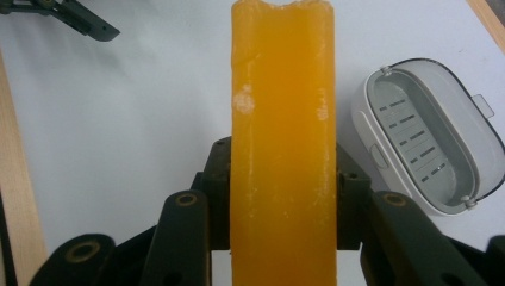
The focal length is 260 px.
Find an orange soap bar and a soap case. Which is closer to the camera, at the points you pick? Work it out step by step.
Orange soap bar: pixel (284, 148), depth: about 7.3 cm
Soap case: pixel (426, 137), depth: about 23.0 cm
Compare the depths: 7.3 < 23.0
Closer: orange soap bar
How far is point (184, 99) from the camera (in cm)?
23.7
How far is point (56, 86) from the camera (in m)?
0.225
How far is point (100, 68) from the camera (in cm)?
23.4
